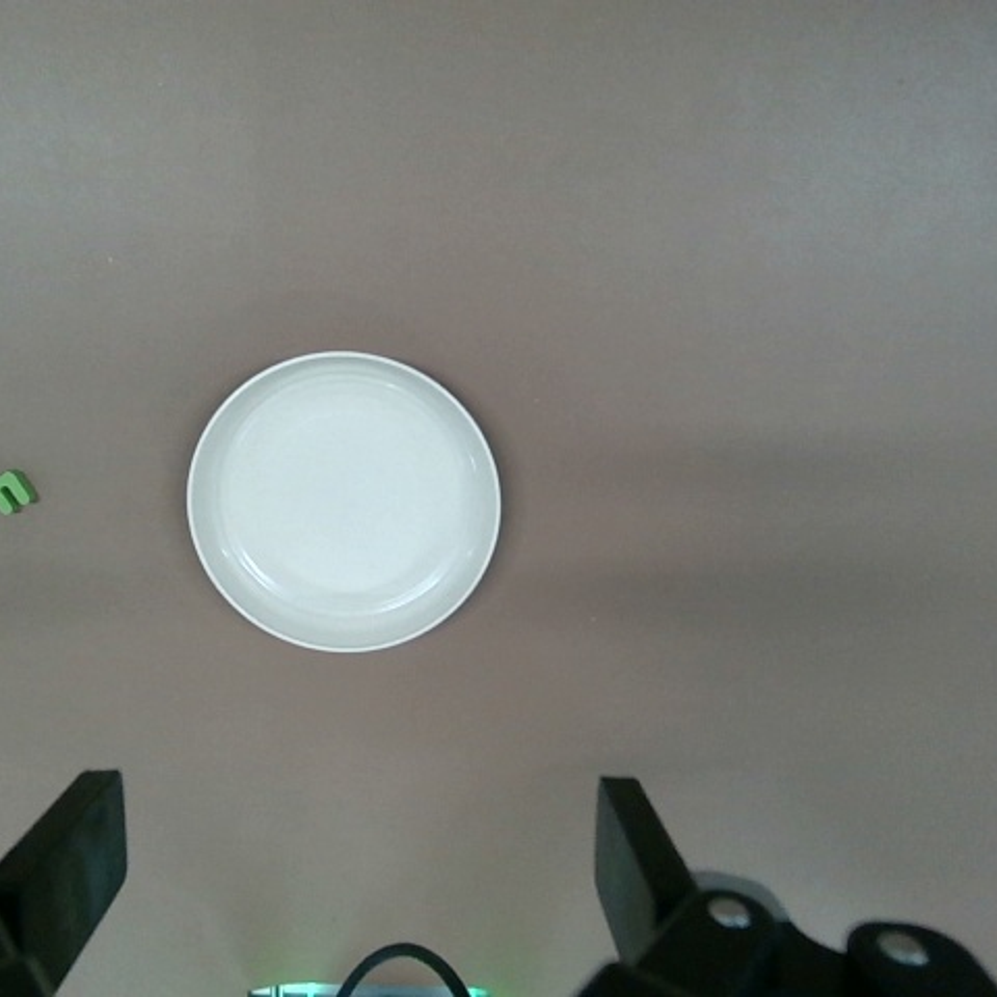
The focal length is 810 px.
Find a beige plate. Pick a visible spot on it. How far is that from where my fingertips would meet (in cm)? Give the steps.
Where the fingertips would meet: pixel (367, 794), depth ~ 16.4 cm
Beige plate: pixel (341, 503), depth ~ 53.0 cm
Ahead = object depth - fingertip depth = 53.0 - 16.4 = 36.6 cm
Right of the fingertips ~ -4.1 cm
Down from the fingertips ~ -5.8 cm
Distance = sqrt(ahead**2 + right**2 + down**2) = sqrt(36.6**2 + (-4.1)**2 + (-5.8)**2) = 37.3 cm
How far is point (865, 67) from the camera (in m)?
0.463
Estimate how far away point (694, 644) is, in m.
0.564
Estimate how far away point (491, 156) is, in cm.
47.5
